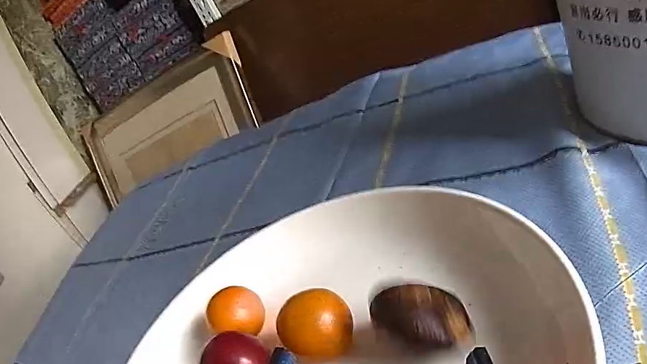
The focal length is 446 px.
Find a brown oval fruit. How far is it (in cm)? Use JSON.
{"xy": [419, 314], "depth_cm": 18.4}
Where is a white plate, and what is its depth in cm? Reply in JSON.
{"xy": [531, 260], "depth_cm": 19.1}
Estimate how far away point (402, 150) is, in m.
0.374
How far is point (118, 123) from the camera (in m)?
1.178
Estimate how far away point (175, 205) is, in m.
0.496
